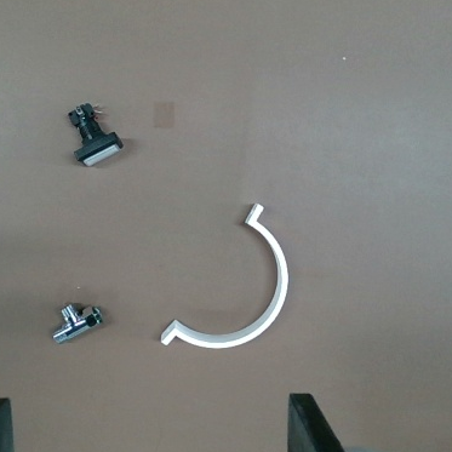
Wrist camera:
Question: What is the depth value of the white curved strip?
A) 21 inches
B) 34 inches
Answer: A

